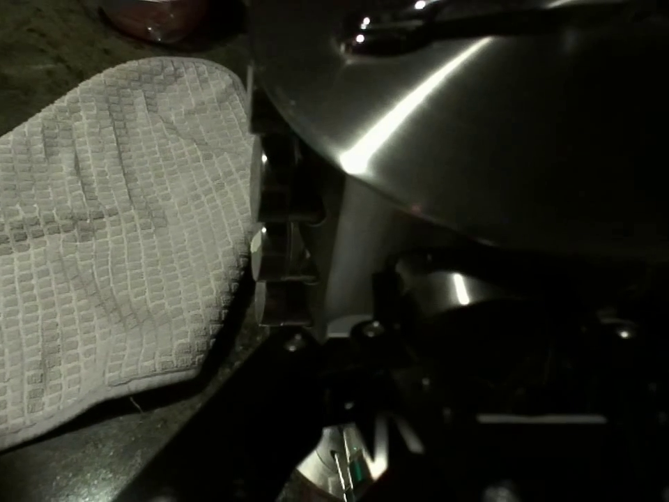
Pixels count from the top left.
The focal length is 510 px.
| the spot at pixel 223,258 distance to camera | 47 centimeters |
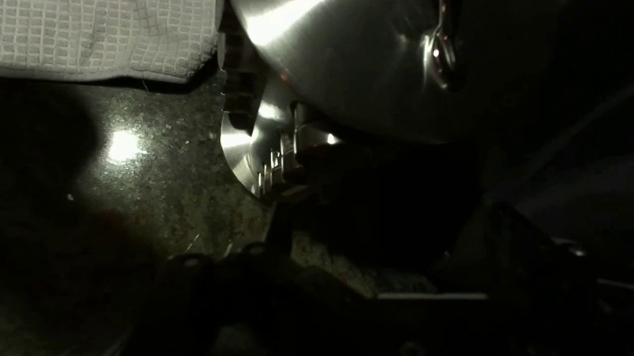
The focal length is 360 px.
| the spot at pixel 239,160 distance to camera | 46 centimeters |
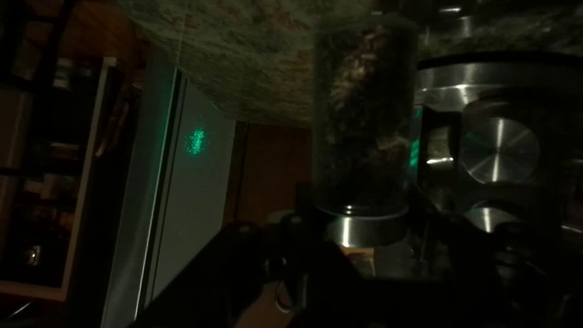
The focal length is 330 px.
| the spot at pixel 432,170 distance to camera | 29 centimeters |
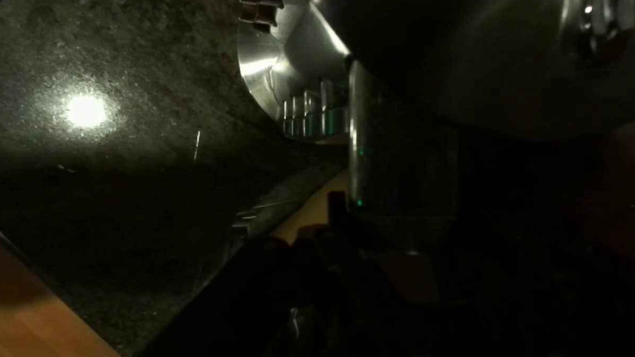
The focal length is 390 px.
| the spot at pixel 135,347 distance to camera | 44 centimeters |
